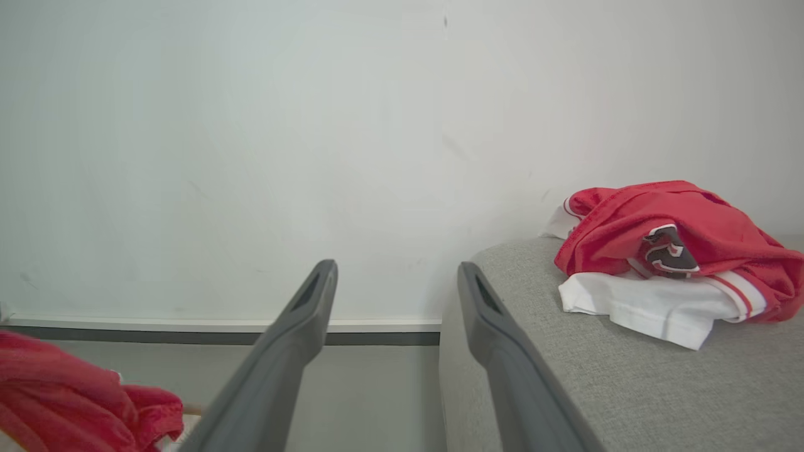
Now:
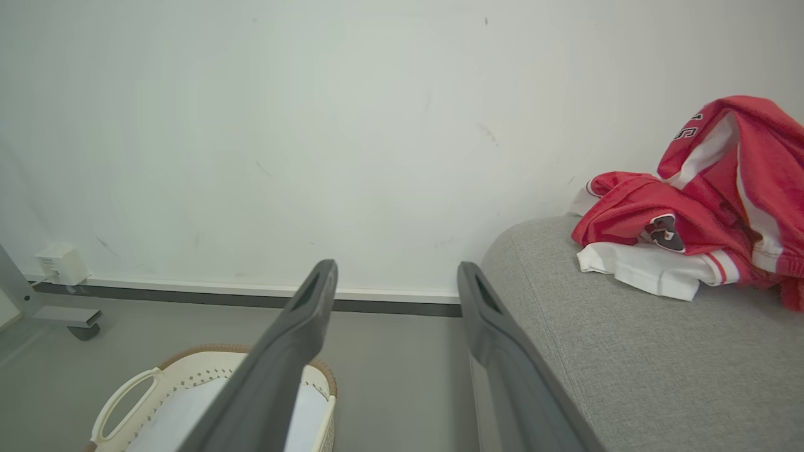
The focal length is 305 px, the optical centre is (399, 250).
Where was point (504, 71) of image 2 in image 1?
[467, 78]
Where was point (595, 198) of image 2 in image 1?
[575, 218]
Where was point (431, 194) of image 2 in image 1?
[394, 214]
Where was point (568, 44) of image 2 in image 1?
[536, 48]
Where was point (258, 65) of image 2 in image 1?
[185, 72]
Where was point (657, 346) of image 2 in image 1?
[666, 419]
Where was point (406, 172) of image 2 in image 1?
[364, 191]
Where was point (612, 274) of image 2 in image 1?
[605, 315]
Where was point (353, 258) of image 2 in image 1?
hidden
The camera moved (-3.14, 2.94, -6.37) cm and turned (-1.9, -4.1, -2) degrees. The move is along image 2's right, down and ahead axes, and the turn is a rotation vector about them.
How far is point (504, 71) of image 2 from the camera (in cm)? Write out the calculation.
In image 1: (467, 78)
Lens distortion: small
With the camera's turn undone = (467, 78) rotated by (1.9, 4.1, 2) degrees = (498, 64)
Shift in y = 64 - 71 = -7 px, too small to triangulate
Depth: about 47.4 cm
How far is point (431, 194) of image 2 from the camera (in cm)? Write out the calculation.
In image 1: (394, 214)
Lens distortion: small
With the camera's turn undone = (394, 214) rotated by (1.9, 4.1, 2) degrees = (417, 204)
Shift in x = 417 - 431 = -14 px
Pixels from centre = 417 - 399 = 18 px
Depth = (focal length * move right - pixels from centre * move ahead) / shift = (305 * (-3.14) - 18 * (-6.37)) / (-14) = (-957.7 - (-114.66)) / (-14) = -843.04 / (-14) = 60.2 cm
